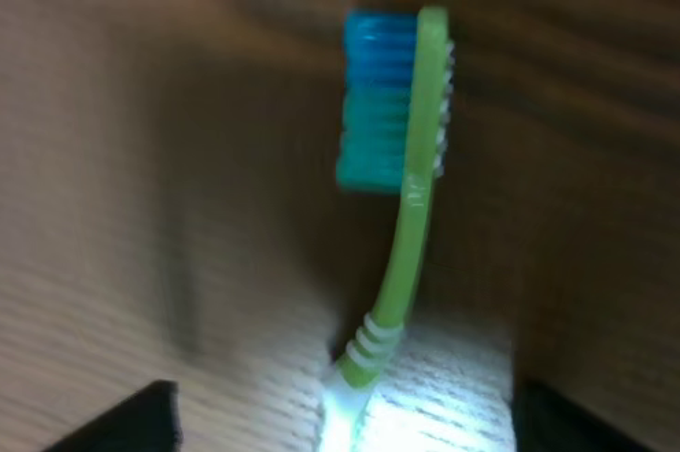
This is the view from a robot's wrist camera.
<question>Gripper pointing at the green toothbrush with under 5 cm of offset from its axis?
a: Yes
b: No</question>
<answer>b: No</answer>
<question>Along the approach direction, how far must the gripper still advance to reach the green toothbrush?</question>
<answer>1.4 cm</answer>
